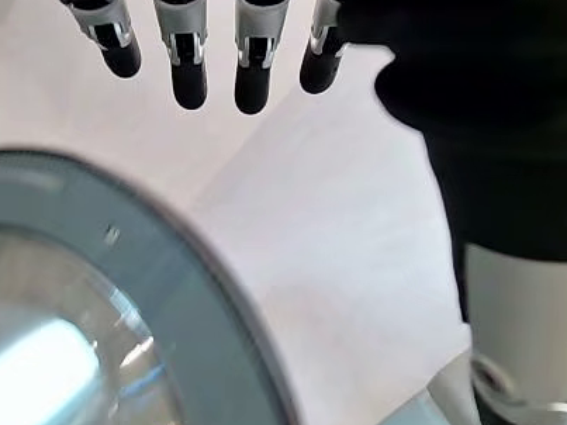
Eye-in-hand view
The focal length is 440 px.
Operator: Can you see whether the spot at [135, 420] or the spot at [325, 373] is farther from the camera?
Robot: spot at [325, 373]
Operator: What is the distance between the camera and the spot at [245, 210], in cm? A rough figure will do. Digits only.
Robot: 124
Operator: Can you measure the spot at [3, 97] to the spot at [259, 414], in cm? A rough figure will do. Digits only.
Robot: 101
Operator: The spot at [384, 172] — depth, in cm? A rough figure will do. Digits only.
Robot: 107
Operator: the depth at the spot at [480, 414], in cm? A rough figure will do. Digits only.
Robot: 10
